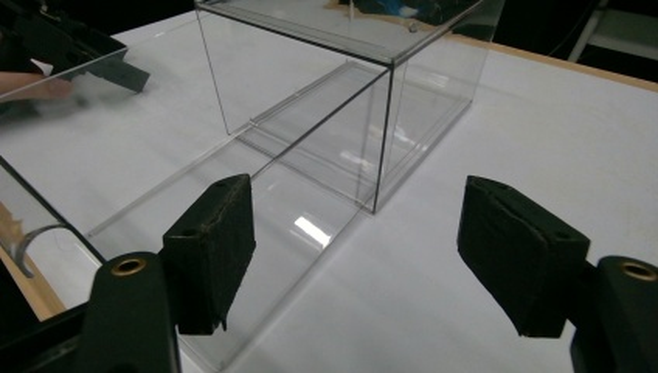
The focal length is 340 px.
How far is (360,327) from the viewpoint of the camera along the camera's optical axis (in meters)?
0.184

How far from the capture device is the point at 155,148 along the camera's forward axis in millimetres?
268

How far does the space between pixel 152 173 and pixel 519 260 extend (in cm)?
26.8

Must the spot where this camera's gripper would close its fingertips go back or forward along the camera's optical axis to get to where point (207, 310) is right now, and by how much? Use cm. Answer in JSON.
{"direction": "back", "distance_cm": 4.2}

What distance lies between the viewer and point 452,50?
22.3 centimetres

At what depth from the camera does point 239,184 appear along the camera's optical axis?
89 mm

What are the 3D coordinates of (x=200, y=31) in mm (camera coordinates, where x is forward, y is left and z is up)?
(239, 91, 110)

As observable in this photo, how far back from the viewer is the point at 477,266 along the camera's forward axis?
0.293 ft

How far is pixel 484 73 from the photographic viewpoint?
15.30 inches

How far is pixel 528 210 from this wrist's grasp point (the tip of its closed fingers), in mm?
51

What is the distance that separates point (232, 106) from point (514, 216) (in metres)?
0.252

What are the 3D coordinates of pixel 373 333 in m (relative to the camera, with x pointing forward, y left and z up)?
(0.182, -0.024, -0.080)

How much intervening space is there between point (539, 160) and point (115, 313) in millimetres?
314

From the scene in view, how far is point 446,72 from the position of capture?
0.232 meters

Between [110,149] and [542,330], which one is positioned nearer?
[542,330]

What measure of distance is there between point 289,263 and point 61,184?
16.8 cm

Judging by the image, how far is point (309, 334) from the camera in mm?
181

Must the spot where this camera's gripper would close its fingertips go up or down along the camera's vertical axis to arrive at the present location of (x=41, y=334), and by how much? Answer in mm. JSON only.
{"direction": "down", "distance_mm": 19}

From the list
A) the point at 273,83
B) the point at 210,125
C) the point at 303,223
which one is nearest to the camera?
the point at 303,223

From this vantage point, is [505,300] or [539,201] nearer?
[505,300]

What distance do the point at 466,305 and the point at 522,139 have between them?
0.601 ft

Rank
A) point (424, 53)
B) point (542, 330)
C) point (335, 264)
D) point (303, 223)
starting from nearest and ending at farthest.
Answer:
point (542, 330) < point (424, 53) < point (335, 264) < point (303, 223)

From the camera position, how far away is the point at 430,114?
243 millimetres

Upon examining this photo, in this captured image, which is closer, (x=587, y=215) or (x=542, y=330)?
(x=542, y=330)

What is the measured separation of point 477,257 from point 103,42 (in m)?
0.452

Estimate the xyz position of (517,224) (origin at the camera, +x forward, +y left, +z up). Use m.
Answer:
(0.074, -0.042, -0.008)

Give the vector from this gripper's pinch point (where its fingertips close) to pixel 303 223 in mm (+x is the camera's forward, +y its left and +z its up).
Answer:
(120, 26, -19)
